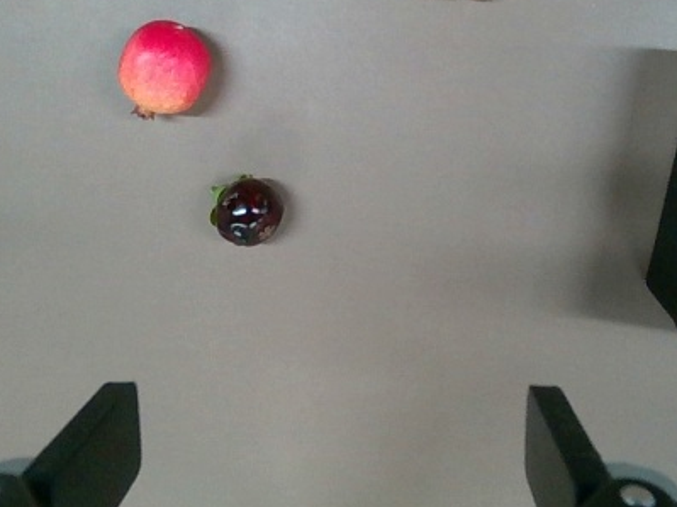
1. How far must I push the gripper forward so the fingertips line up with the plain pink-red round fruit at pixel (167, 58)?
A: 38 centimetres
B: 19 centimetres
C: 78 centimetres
A
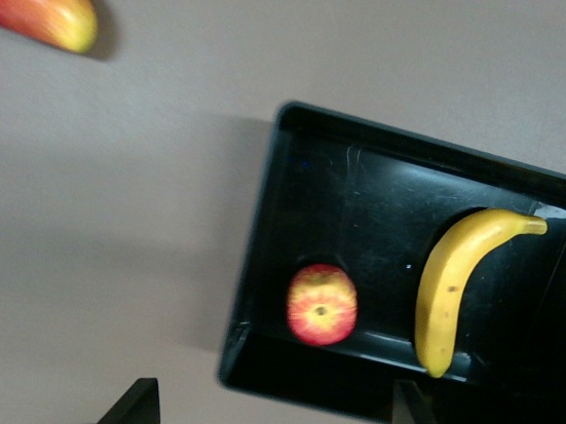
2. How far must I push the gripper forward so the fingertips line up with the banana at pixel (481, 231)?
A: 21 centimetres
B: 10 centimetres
A
